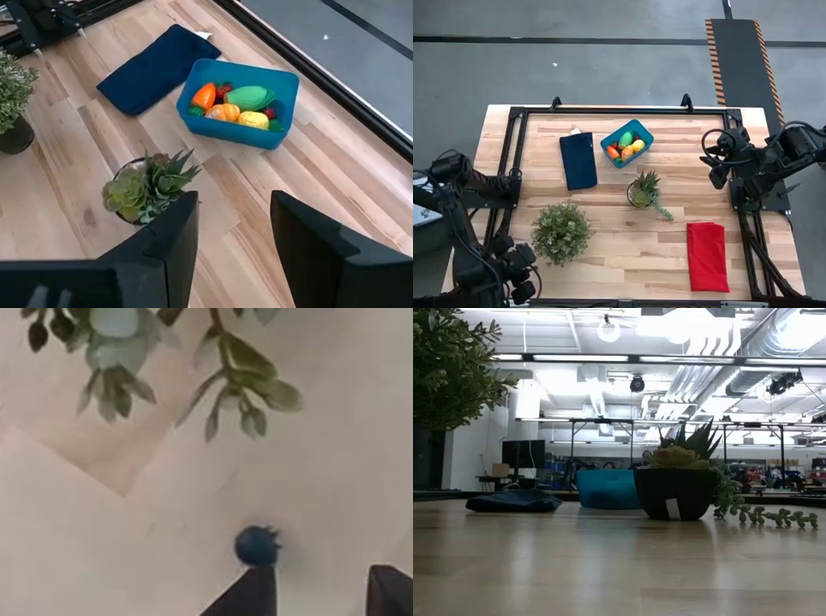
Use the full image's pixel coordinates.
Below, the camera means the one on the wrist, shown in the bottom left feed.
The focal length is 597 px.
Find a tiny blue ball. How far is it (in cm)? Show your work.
Position in the image: (258, 545)
Endpoints: (234, 546), (280, 546)
Size in pixels = 280 - 234 = 46 px
Actual size: about 1.6 cm
Distance from the camera = focal length * actual size / size in pixels = 597 * 1.6 / 46 = 20.8 cm
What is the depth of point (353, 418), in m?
0.21
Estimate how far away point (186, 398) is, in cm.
20.3
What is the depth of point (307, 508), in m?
0.21
